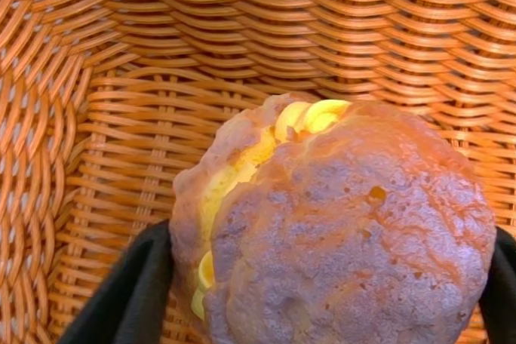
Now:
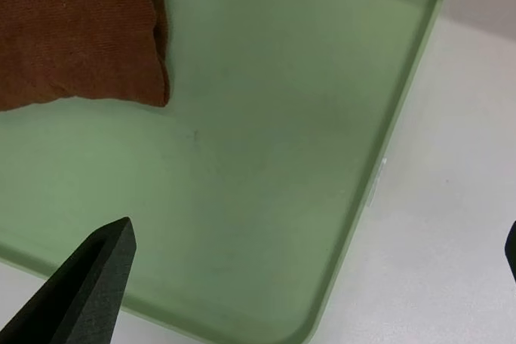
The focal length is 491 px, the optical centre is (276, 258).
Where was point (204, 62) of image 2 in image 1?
out of view
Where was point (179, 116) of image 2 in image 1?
out of view
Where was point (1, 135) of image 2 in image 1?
out of view
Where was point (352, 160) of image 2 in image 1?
out of view
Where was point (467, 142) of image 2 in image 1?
out of view
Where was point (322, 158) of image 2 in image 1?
out of view
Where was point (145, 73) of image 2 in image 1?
out of view
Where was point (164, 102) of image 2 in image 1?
out of view
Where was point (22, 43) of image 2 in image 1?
out of view
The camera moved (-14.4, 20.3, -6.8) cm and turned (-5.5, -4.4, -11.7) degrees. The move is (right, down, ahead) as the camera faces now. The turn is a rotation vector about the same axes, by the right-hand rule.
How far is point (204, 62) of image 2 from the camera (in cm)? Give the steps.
In image 1: out of view, so can't triangulate
Depth: about 29.6 cm
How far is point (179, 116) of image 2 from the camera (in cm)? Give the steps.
In image 1: out of view, so can't triangulate
Depth: about 29.9 cm
